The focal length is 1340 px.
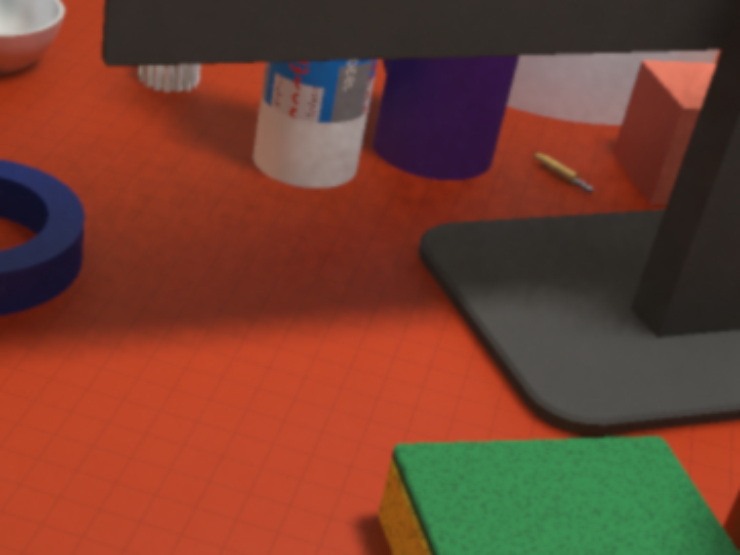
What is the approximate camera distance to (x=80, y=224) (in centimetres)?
63.6

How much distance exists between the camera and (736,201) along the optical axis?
2.062ft

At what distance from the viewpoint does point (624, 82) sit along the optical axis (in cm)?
86.9

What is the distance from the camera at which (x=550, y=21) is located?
1.868 ft
